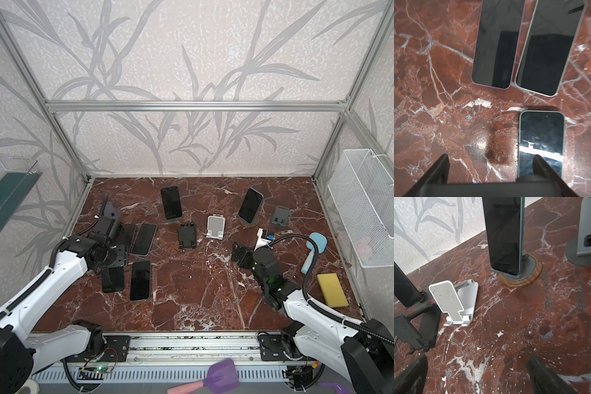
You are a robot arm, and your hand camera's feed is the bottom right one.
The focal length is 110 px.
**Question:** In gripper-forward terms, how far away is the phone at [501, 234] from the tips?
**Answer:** That'd be 144 millimetres.

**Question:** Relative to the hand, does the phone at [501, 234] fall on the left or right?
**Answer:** Right, as far as I can tell.

